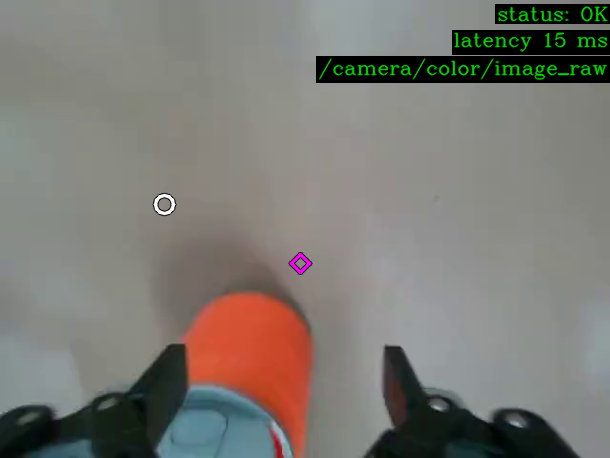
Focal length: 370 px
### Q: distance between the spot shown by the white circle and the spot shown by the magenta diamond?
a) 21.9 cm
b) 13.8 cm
a)

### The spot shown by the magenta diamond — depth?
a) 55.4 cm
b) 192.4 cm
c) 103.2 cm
a)

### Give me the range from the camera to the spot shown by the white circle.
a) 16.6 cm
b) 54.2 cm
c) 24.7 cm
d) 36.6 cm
b)

